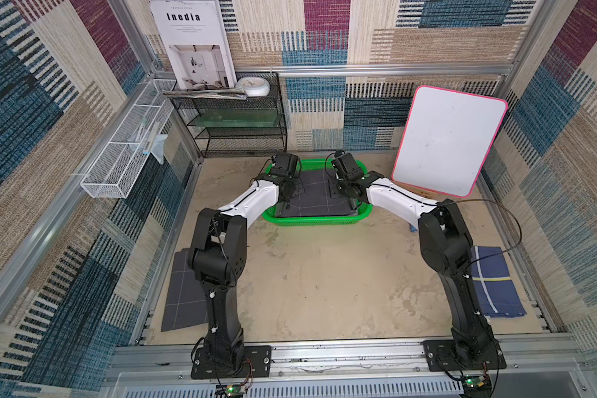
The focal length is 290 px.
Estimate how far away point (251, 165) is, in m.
1.211
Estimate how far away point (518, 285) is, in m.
0.879
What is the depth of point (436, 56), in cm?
94.8
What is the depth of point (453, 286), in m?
0.607
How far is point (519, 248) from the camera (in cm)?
98.6
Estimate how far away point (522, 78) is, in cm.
94.3
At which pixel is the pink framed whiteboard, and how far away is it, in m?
(449, 133), 0.940 m
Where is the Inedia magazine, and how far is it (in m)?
(202, 60), 0.846 m
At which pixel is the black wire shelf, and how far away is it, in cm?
(253, 126), 94.8 cm
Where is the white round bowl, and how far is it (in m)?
(253, 86), 0.910 m
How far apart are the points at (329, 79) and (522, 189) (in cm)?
75.5
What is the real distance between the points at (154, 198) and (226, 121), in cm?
35.5
